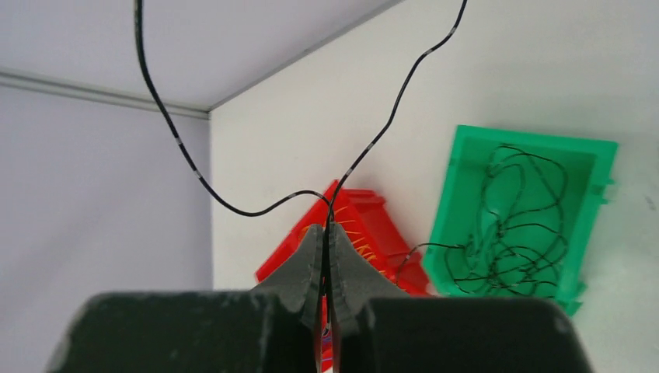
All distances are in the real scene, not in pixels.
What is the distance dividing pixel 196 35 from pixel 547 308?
61.7 cm

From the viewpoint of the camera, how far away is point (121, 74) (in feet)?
2.192

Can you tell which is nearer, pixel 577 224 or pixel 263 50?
pixel 577 224

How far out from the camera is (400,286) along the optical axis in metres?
0.367

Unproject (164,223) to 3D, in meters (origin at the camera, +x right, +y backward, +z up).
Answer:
(-0.410, -0.826, -0.083)

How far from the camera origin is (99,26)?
19.78 inches

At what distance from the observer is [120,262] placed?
2.466 ft

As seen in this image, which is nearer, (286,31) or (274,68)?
(286,31)

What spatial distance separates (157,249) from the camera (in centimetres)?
80.9

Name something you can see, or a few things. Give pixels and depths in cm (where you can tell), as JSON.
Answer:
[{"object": "green bin", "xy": [520, 213], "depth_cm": 33.7}, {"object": "thin black cable", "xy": [183, 150]}]

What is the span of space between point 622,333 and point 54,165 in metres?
0.925

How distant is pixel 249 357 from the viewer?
0.097 feet

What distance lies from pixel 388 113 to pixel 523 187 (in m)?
0.200

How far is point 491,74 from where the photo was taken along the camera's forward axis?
365mm

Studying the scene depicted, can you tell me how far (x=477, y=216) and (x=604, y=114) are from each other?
0.143m

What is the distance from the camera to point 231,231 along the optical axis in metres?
0.766

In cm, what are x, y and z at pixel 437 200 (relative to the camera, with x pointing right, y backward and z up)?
(13.0, -40.6, -1.3)

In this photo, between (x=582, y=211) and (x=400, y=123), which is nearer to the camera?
(x=582, y=211)
